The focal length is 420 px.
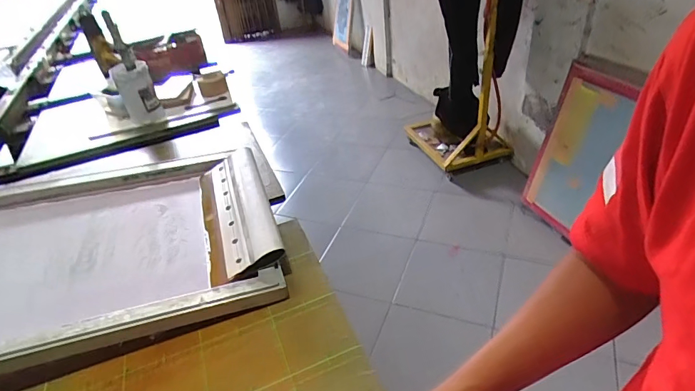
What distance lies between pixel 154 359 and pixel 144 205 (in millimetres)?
359

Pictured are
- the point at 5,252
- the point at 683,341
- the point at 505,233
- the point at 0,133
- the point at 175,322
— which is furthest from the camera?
the point at 505,233

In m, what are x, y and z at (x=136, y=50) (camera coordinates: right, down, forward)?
(-0.755, -0.520, 1.517)

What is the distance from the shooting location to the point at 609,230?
1.213 feet

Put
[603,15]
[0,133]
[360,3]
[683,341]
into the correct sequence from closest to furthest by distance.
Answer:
1. [683,341]
2. [0,133]
3. [603,15]
4. [360,3]

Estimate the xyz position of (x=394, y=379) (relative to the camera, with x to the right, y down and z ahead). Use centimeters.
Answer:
(17.3, 68.0, 156.9)

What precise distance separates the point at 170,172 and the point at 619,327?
0.854 meters

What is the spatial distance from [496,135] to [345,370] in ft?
6.258

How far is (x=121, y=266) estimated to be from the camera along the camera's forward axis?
688mm

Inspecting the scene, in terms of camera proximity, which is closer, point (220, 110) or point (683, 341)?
point (683, 341)

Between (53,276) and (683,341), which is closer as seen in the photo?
(683,341)

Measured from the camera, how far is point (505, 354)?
41.1cm

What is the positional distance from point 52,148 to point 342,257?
1.154 meters

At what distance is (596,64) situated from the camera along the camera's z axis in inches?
63.80

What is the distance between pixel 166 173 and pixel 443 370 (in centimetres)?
124.5

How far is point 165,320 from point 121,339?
62mm

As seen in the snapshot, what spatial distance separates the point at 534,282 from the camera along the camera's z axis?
1.778 m

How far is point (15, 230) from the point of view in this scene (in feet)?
2.591

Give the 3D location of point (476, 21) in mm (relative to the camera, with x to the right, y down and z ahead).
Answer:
(516, -699, 1698)

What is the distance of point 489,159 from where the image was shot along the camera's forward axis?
7.474 feet

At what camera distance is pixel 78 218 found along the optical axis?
2.687 feet

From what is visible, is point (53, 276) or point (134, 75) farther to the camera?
point (134, 75)

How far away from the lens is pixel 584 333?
0.413 m
